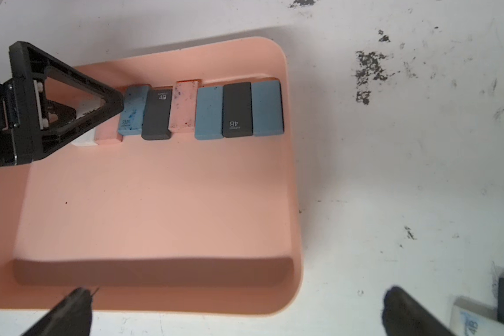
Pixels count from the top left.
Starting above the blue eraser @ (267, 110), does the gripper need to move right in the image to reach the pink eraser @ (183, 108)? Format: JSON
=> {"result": "no"}
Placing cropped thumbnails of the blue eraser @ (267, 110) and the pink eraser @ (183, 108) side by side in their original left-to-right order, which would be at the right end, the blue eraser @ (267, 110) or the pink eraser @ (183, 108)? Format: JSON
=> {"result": "the blue eraser"}
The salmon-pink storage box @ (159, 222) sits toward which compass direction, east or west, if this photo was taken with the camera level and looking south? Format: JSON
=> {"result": "east"}
